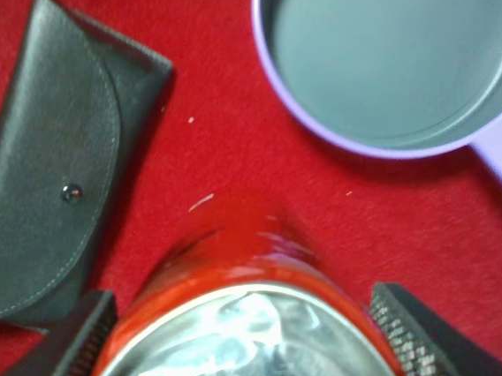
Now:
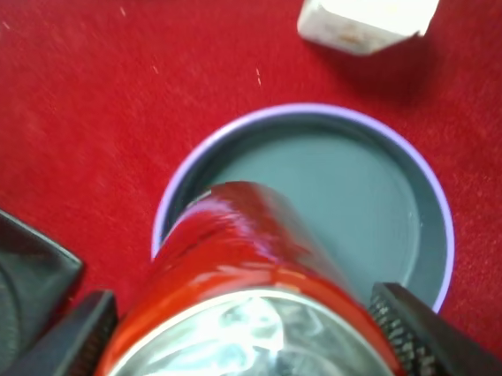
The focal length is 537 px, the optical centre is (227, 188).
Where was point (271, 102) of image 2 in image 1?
out of view
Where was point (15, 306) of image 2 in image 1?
[113, 99]
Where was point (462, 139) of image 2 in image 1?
out of view
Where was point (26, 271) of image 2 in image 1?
[120, 66]
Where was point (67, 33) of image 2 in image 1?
out of view
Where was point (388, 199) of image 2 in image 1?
out of view
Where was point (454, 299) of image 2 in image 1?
out of view
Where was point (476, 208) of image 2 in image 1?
out of view
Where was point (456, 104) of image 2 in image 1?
out of view
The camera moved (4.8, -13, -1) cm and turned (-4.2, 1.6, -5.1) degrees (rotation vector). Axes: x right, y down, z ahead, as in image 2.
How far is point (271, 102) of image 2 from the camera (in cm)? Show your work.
Same point in image 1: out of view, so can't triangulate
Estimated depth ≈ 28.8 cm
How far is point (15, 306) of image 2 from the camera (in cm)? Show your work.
Same point in image 1: (113, 99)
Lens distortion: small
Without the rotation = (113, 99) rotated by (4.2, -1.6, 5.1) degrees = (106, 47)
Disparity in y = 47 - 306 = -259 px
Pixels from centre = 47 - 188 = -141 px
Depth = (focal length * move down - pixels from centre * move ahead) / disparity = (537 * (-13) - (-141) * (-1)) / (-259) = (-6981 - 141) / (-259) = -7122 / (-259) = 27.5 cm
